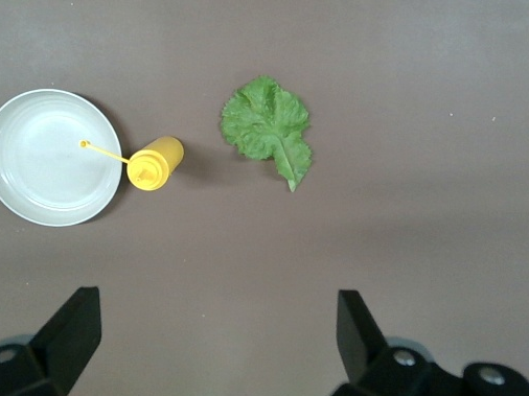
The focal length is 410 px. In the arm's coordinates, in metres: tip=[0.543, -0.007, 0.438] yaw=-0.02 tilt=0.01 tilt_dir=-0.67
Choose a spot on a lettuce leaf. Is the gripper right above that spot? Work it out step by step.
Lettuce leaf: pixel (267, 123)
Where the gripper would land: (237, 157)
Error right in the picture ~ 0.042 m
Error up in the picture ~ 0.050 m
Picture right, in the arm's axes = (cos(yaw), sin(yaw)) = (cos(-0.02), sin(-0.02)) = (1.000, -0.020)
Picture up, in the arm's axes = (-sin(yaw), cos(yaw)) = (0.020, 1.000)
Move = error right * picture right + error up * picture up = 0.042 * (1.000, -0.020) + 0.050 * (0.020, 1.000) = (0.043, 0.049) m
Target = tip + move = (0.543, -0.007) + (0.043, 0.049) = (0.586, 0.042) m
Distance to move = sqrt(0.043**2 + 0.049**2) = 0.065 m
Lined up (within 0.02 m)? 0.065 >= 0.02, so no
